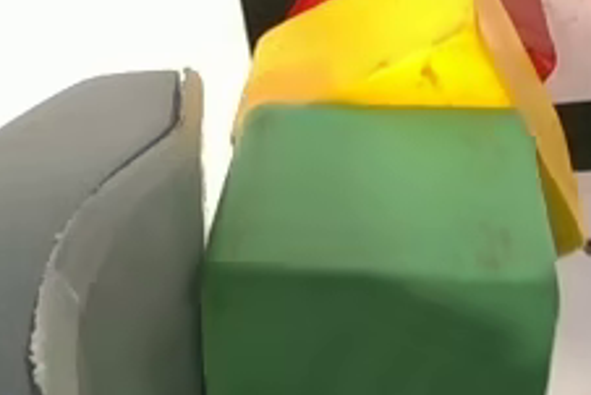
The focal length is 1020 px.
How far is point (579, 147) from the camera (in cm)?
23.1
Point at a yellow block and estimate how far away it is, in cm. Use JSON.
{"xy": [419, 35], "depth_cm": 14.4}
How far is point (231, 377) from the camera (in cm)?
11.8
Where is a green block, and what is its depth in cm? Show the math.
Position in the image: (377, 275)
Edge pixels: (202, 296), (555, 296)
Size in pixels = 555 - 202 = 353 px
Actual size: about 3.8 cm
Depth = focal length * actual size / size in pixels = 1020 * 3.8 / 353 = 11.0 cm
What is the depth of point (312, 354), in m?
0.115
